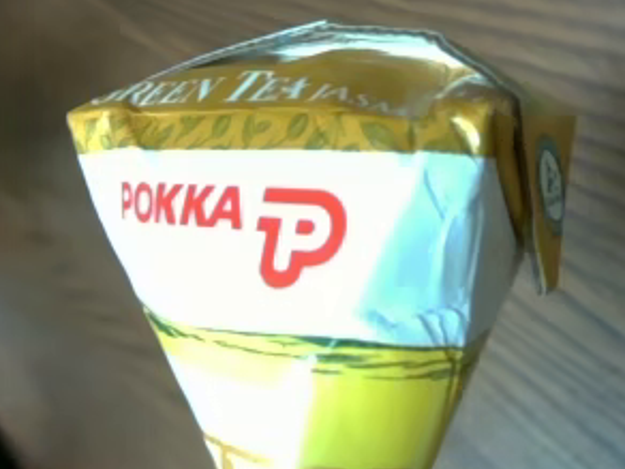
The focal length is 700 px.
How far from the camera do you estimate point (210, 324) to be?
0.068 metres

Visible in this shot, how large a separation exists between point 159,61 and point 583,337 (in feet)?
0.766

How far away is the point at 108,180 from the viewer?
0.074m

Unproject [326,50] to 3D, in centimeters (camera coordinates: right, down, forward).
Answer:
(0.2, -2.0, 7.6)

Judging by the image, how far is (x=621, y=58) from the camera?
18.7 centimetres

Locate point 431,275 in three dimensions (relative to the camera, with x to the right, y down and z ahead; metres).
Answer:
(0.010, 0.004, 0.061)

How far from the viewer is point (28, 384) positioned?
49.6 centimetres

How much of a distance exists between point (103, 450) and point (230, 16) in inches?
10.88

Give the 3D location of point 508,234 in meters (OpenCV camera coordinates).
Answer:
(0.019, 0.000, 0.067)

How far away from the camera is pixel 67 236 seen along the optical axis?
16.79 inches

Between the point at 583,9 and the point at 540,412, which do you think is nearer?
the point at 583,9

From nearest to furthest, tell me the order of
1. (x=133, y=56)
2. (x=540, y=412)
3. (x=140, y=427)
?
(x=540, y=412)
(x=133, y=56)
(x=140, y=427)

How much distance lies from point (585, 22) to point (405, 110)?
0.156 m

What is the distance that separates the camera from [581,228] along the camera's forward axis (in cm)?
20.1

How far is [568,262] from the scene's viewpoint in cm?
20.4

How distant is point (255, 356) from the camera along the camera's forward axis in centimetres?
6.5

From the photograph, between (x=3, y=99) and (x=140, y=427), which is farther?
(x=3, y=99)

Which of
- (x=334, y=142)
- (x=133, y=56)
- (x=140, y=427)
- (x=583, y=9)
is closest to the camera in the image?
(x=334, y=142)

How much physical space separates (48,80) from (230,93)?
15.38 inches

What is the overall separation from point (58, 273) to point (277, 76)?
403mm

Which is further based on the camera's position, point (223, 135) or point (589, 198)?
point (589, 198)

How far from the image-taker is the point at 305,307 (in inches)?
2.48
